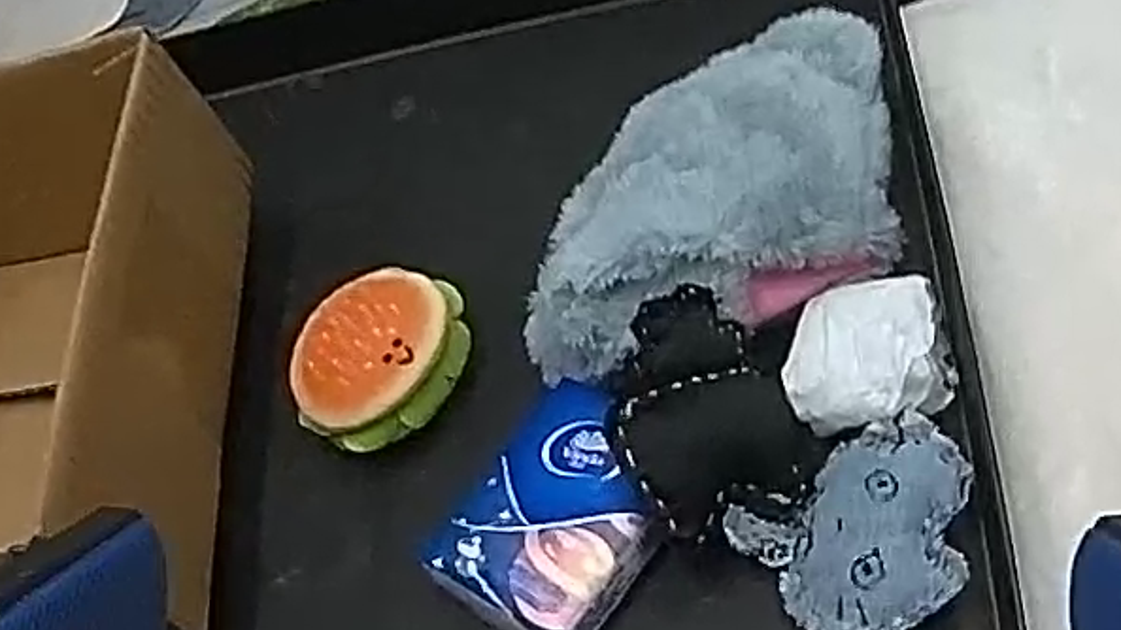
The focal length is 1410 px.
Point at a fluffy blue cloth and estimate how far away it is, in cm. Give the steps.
Position in the image: (759, 161)
Opposite edges: (544, 259), (887, 121)
Apparent span = √((887 − 544)² + (259 − 121)²) = 370 px
True span ≈ 11.3 cm
Distance from the camera = focal length × true span ÷ apparent span = 1410 × 11.3 ÷ 370 = 43.1 cm
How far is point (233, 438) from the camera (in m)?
0.452
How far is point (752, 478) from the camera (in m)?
0.379
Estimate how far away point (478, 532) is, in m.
0.387
